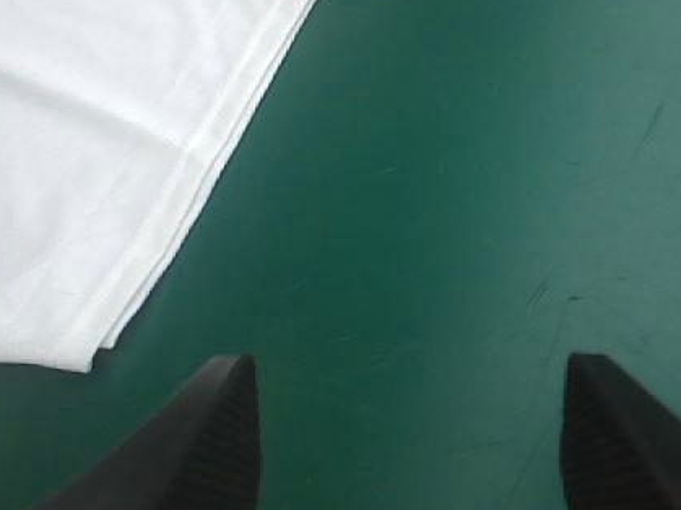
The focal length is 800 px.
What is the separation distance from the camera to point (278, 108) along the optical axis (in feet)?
1.216

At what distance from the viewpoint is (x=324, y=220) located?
350mm

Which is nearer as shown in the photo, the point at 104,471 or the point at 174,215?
the point at 104,471

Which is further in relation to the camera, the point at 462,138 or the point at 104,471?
the point at 462,138

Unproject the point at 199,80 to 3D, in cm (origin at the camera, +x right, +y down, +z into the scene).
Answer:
(-6.8, -8.4, 38.7)

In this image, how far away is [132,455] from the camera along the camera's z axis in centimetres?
9.3

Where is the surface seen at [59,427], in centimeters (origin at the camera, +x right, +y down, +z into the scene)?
(-12.2, 7.5, 36.8)

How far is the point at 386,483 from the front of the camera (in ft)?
1.037

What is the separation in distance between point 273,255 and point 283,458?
84 mm

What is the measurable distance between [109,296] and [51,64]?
132 millimetres

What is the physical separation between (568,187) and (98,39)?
0.248m

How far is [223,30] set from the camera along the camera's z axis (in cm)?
39.0

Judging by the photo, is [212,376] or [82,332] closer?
[212,376]

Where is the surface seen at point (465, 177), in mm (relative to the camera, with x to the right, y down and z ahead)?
(53, -32, 333)

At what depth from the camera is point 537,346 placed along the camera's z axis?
0.309 metres

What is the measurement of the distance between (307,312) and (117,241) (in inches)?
3.97

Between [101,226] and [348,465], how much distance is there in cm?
16.1

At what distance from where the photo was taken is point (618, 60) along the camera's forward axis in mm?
323

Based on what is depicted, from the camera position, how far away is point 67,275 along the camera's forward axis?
0.382 metres

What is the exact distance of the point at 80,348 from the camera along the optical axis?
1.214 feet

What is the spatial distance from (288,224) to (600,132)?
13.8 cm
